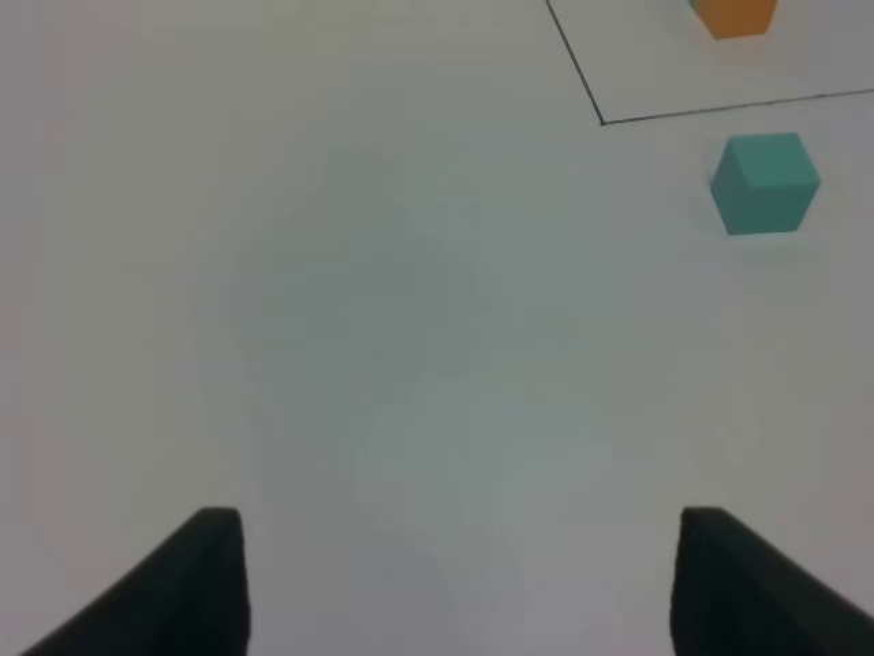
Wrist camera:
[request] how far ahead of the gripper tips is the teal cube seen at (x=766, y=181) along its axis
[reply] 35.3 centimetres
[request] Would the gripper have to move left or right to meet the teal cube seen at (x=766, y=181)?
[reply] right
